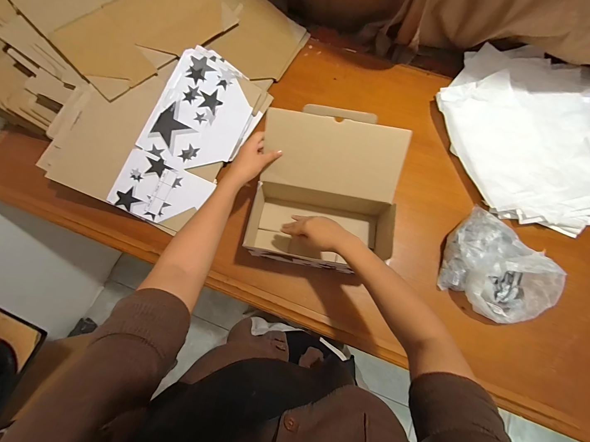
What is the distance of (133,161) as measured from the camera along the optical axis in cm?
59.5

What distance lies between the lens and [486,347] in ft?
1.92

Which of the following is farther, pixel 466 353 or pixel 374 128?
pixel 466 353

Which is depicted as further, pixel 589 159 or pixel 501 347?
pixel 589 159

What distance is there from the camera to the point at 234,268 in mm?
599

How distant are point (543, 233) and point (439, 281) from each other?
30.1cm

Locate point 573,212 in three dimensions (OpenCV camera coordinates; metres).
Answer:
(0.643, -0.021, 0.601)

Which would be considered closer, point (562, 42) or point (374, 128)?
point (374, 128)

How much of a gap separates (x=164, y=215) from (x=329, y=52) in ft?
2.14

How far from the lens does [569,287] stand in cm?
60.7

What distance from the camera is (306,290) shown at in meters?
0.60

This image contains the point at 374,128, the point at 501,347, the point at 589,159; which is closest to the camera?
the point at 374,128

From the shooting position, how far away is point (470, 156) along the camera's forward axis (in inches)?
25.85

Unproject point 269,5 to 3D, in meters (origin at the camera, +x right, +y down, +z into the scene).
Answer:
(-0.076, -0.630, 0.759)

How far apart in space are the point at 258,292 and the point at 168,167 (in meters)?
0.36

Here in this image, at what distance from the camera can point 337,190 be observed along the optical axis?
0.55 m

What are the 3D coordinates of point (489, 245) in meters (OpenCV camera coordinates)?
(0.399, 0.051, 0.534)

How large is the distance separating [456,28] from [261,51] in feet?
1.71

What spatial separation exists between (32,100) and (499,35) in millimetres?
1154

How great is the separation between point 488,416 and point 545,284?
1.363ft

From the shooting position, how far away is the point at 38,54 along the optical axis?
579 mm

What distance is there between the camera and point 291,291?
0.60 m

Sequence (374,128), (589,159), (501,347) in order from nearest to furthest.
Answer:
(374,128)
(501,347)
(589,159)
